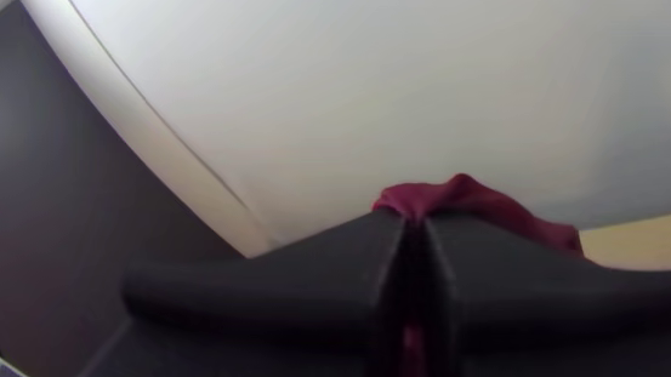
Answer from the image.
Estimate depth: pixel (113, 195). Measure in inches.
Estimated at 64.5in.
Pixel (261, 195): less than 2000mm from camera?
Yep
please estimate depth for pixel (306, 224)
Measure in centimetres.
Around 124.8cm.
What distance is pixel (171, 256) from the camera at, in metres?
Roughly 1.785m from the viewpoint.
